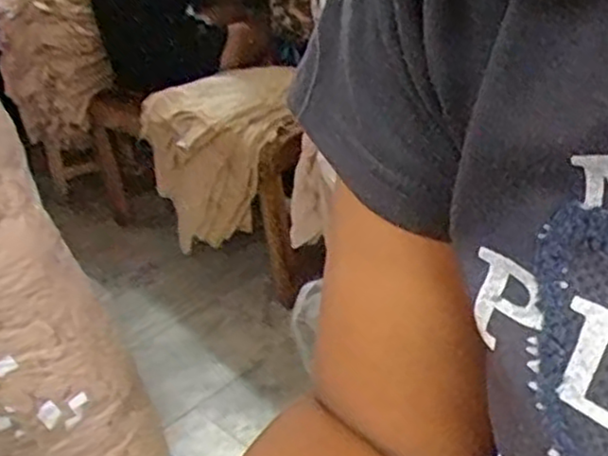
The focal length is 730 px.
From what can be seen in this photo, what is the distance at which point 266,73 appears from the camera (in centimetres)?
165.1

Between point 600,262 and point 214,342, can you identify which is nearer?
point 600,262

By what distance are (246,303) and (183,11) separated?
797 millimetres

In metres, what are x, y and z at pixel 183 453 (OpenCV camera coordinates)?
(-0.243, 0.456, 1.470)

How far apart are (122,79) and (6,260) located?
88.4cm

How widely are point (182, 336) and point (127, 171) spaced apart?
1.583 ft

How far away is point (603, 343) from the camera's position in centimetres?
16.2

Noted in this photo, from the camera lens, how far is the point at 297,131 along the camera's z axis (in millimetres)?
1581

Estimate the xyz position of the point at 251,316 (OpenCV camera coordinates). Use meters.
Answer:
(-0.123, 0.208, 1.718)

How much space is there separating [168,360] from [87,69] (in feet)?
2.34

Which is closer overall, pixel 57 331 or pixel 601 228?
pixel 601 228

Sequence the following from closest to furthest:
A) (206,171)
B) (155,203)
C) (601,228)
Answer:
(601,228) → (206,171) → (155,203)

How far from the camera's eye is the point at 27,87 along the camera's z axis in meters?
1.71

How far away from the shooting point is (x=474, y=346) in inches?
10.27

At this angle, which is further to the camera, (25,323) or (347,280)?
(25,323)

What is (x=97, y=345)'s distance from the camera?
1.22m

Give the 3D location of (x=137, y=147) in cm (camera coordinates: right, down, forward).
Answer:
(-42.6, -20.7, 185.7)

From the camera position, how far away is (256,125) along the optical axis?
1639mm

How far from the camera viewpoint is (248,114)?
161.6 cm

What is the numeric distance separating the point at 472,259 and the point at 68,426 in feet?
3.75

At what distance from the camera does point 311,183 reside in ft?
4.70

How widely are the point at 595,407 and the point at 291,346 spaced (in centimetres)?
151.1

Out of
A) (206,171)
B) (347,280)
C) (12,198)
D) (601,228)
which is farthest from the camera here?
(206,171)
